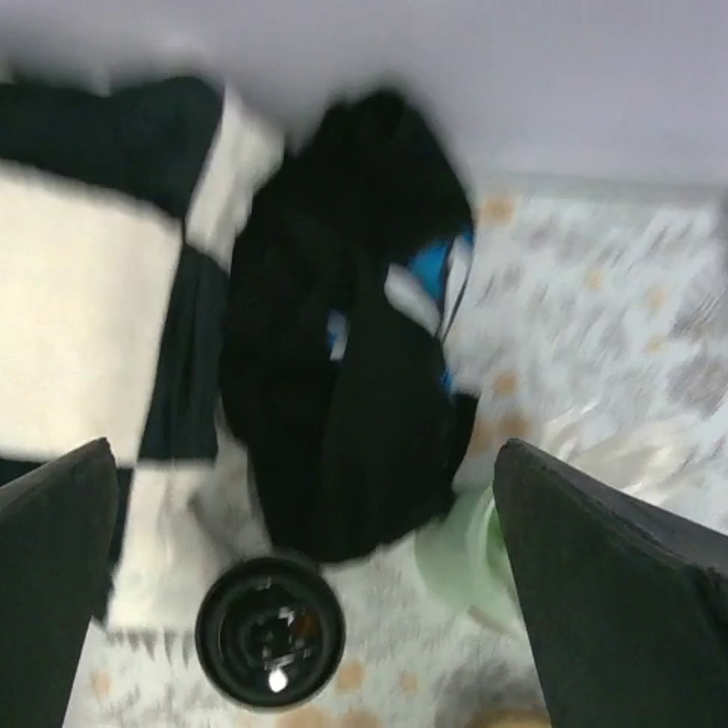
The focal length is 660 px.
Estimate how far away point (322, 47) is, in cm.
48.2
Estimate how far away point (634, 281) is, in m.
0.600
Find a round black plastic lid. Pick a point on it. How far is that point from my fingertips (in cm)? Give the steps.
Where the fingertips would meet: pixel (304, 452), depth ≈ 14.9 cm
Round black plastic lid: pixel (272, 625), depth ≈ 38.1 cm
Forward = object depth - fingertip depth = 38.1 - 14.9 = 23.2 cm
Right of the fingertips ≈ -2.0 cm
Down from the fingertips ≈ 13.0 cm
Total distance = √(forward² + right² + down²) = √(23.2² + (-2.0)² + 13.0²) = 26.7 cm
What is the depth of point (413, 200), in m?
0.531
